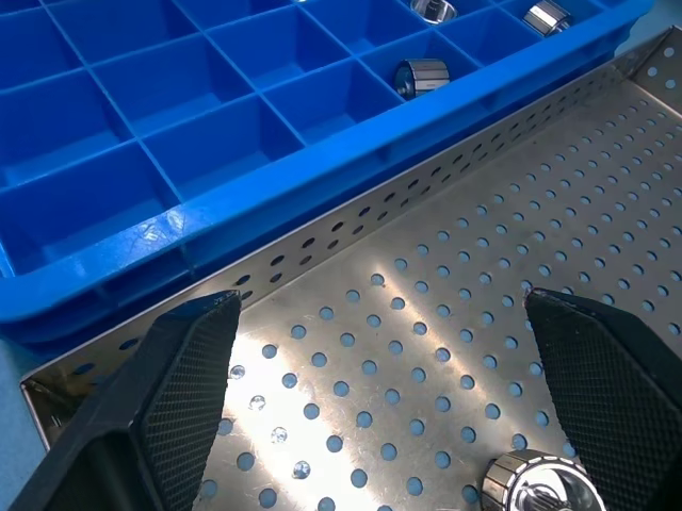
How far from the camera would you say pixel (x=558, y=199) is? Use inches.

10

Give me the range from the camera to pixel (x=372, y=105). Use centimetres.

23

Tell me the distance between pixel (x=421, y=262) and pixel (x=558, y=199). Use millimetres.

107

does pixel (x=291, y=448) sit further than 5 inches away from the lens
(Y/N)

Y.

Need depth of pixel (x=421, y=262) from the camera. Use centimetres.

22

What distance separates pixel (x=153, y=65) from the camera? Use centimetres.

22

